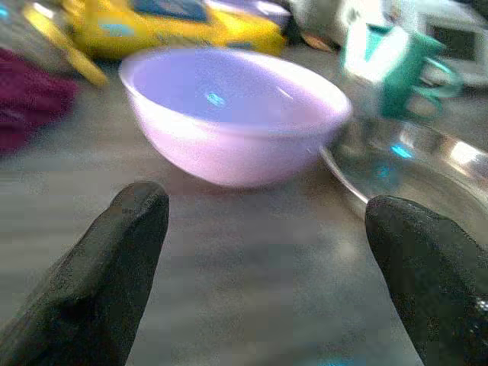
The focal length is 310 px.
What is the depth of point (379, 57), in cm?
27.1
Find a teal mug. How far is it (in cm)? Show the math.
Position in the image: (397, 57)
Opposite edges: (397, 117), (404, 31)
Apparent size = √((404 - 397)² + (117 - 31)²) = 86 px
True size ≈ 7.3 cm
Distance from the camera = focal length · true size / apparent size = 310 · 7.3 / 86 = 26.3 cm
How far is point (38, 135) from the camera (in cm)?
23.0
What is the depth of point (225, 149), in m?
0.156
